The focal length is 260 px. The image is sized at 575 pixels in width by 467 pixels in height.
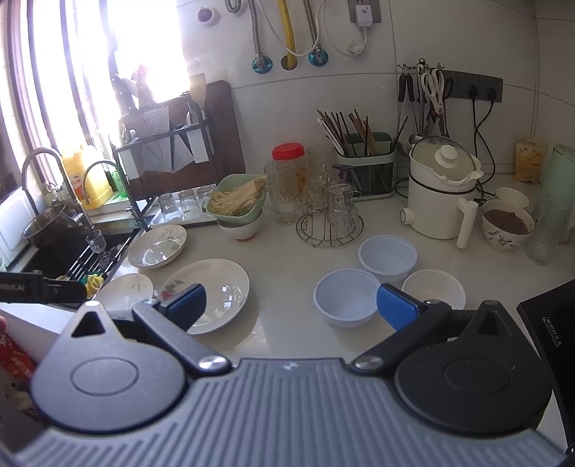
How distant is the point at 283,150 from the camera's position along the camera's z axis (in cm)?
71.0

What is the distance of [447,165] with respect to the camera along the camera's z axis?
19.90 inches

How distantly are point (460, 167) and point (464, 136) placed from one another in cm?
33.2

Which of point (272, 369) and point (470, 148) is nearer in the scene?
point (272, 369)

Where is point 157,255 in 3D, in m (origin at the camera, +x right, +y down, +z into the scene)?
(-0.366, 0.098, 0.660)

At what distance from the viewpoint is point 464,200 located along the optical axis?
1.549 feet

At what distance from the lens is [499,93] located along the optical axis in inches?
24.07

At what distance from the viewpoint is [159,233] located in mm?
717

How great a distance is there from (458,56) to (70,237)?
163.3 centimetres

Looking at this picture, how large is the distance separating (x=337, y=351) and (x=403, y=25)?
2.706 ft

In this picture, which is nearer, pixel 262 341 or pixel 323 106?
pixel 262 341

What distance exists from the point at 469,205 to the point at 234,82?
67.7 centimetres

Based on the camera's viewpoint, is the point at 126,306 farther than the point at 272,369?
Yes

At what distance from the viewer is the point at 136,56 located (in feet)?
2.068

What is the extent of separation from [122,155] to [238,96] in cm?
37.5

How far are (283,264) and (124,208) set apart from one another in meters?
0.767

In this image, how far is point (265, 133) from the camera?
29.88 inches

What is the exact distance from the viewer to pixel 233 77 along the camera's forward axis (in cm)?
67.0

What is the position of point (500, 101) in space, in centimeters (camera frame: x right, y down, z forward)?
(71.7, -41.0, 62.6)

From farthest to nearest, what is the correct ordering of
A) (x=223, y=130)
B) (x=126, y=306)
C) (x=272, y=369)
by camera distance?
1. (x=223, y=130)
2. (x=126, y=306)
3. (x=272, y=369)

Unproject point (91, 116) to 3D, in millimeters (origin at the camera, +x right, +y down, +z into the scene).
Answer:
(-837, -436, 814)

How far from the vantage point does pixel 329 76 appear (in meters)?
0.661

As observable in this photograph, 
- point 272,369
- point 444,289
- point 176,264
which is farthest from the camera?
point 176,264
